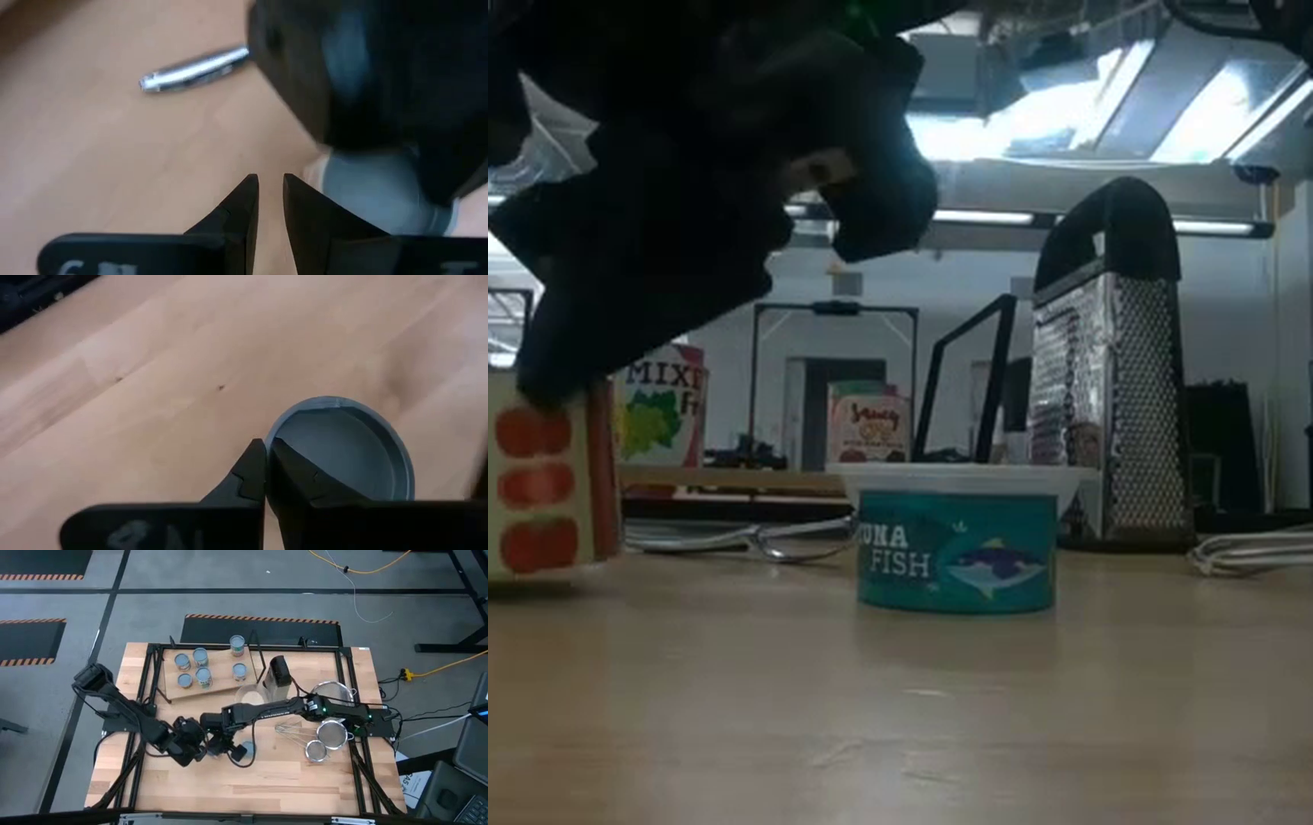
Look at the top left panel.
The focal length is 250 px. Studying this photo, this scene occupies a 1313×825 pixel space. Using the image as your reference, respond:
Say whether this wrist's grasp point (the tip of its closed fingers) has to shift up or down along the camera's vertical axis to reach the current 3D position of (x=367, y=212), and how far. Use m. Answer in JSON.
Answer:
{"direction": "down", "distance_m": 0.018}

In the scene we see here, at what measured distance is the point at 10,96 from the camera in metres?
0.169

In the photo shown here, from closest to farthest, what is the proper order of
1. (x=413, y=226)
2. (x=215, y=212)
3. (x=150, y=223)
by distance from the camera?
(x=215, y=212), (x=413, y=226), (x=150, y=223)

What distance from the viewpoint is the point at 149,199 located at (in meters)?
0.161

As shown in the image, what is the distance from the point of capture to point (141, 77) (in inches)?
7.33

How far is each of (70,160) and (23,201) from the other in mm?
34

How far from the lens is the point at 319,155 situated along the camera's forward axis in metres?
0.187

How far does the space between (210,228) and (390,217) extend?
4.20 inches

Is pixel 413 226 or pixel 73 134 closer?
pixel 413 226

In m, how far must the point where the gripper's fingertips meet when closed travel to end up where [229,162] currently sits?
0.069

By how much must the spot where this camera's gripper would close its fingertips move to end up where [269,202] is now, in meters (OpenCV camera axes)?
(0.006, 0.024, 0.061)

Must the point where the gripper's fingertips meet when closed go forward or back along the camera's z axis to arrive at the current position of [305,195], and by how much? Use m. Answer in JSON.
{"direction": "back", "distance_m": 0.028}

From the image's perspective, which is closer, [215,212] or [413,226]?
[215,212]

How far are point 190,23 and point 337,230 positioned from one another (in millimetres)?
201

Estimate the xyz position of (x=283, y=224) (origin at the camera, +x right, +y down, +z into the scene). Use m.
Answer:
(0.025, 0.058, 0.167)

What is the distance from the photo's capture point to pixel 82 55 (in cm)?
18.5

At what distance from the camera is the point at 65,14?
7.63 inches

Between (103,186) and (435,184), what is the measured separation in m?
0.188

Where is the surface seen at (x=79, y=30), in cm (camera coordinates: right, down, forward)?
(-13.1, -8.6, 19.1)

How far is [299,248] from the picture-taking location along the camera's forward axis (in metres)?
0.081

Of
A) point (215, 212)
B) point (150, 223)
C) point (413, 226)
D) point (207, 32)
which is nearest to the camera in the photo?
point (215, 212)

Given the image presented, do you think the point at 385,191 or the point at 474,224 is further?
the point at 474,224

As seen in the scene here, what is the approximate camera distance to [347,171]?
0.408 ft

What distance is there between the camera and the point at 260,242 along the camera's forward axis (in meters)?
0.162

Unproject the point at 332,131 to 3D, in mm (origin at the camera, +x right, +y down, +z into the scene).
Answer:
(15, -2, 45)

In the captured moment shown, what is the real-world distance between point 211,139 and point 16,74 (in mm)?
146

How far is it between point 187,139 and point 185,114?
2.0 centimetres
